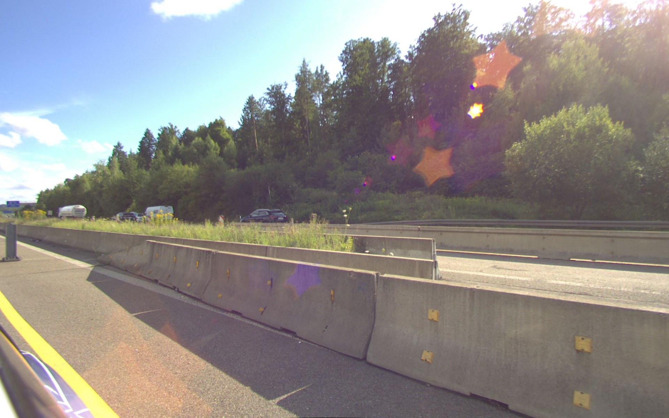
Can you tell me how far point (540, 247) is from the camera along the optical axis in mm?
9730

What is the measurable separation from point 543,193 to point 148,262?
853 inches

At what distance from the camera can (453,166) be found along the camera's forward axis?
37768mm

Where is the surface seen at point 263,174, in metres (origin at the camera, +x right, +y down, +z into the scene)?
(-8.74, -4.28, 46.33)

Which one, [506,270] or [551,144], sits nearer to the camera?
[506,270]

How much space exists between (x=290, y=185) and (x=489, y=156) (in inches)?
909

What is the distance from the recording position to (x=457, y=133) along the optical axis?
154 ft

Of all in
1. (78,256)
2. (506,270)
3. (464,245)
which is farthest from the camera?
(78,256)

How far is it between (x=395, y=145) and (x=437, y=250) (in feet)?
172

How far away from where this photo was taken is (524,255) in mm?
10174

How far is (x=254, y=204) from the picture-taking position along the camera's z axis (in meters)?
44.1

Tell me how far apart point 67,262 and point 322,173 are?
45.2m

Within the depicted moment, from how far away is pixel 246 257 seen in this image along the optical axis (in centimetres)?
713

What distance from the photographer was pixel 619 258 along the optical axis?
8550 millimetres

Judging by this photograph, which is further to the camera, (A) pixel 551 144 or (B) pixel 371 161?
(B) pixel 371 161

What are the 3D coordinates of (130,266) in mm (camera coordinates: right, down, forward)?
(-5070, 1474, 8885)

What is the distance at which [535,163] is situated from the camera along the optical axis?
20879mm

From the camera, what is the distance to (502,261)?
9112 millimetres

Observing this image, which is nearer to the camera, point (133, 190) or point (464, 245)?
point (464, 245)

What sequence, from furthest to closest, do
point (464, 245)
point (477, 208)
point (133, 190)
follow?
point (133, 190) → point (477, 208) → point (464, 245)

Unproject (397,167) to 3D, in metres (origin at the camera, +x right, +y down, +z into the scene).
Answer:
(8.60, -4.97, 44.04)

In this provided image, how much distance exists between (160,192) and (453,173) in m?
46.1

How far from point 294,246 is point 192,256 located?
191 cm
